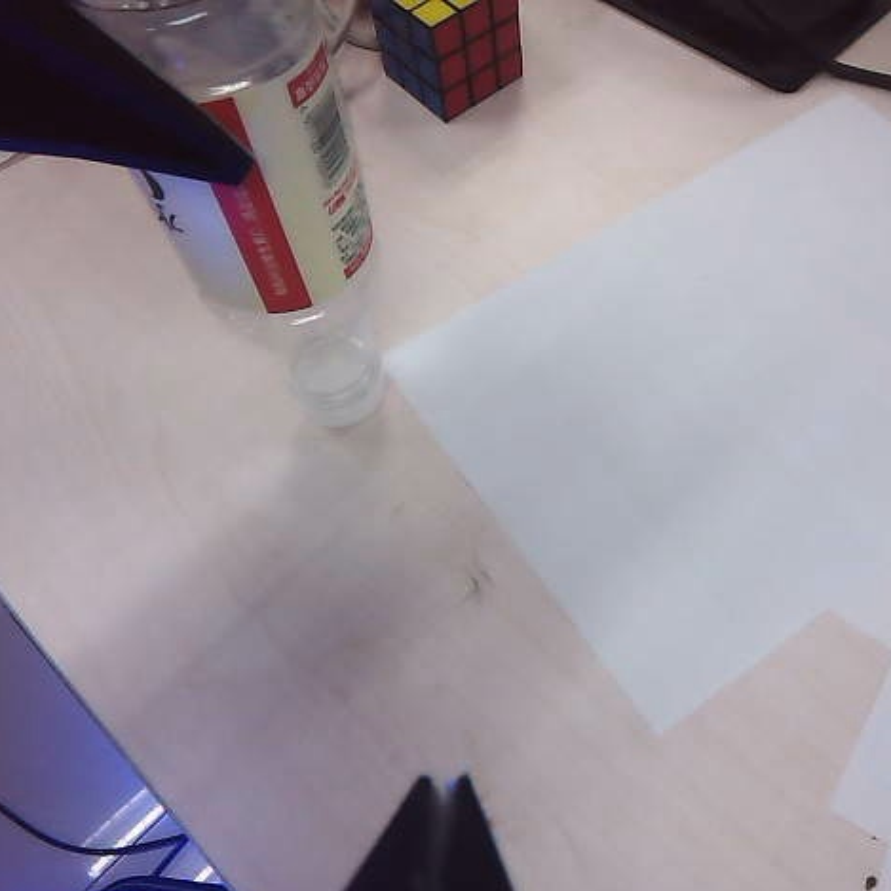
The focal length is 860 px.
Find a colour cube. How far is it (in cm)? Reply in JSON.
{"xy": [449, 52], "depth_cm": 45.0}
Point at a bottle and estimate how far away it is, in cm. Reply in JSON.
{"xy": [276, 246], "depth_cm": 25.2}
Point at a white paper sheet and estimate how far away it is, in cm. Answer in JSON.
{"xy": [703, 417], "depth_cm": 38.2}
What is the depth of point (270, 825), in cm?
31.1
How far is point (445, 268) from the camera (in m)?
0.431
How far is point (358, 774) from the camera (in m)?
0.318
